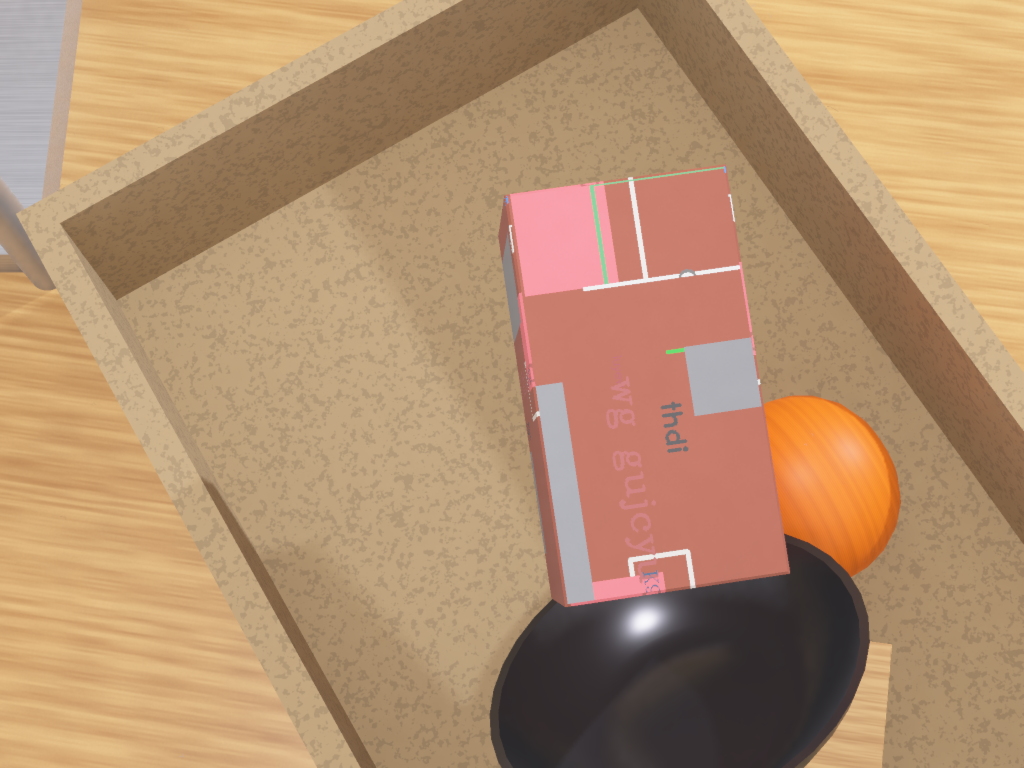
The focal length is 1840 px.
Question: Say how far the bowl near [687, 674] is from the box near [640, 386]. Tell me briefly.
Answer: The distance of the bowl near [687, 674] from the box near [640, 386] is about 11.7 cm.

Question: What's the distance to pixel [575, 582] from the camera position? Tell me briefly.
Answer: From where the picture was taken, pixel [575, 582] is about 53.2 cm away.

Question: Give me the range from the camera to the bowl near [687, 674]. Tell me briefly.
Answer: The bowl near [687, 674] sits 60.4 cm from the camera.

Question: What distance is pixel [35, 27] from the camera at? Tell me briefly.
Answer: Pixel [35, 27] has a depth from the camera of 73.9 cm.

